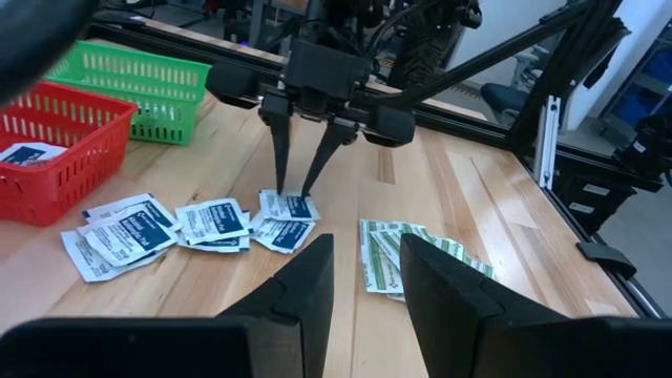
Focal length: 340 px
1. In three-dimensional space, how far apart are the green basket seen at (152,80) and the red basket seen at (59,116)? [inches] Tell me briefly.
Estimated: 5.0 inches.
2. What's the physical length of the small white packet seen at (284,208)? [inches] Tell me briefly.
About 2.0 inches.
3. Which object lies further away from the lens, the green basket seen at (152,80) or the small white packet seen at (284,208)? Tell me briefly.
My answer is the green basket.
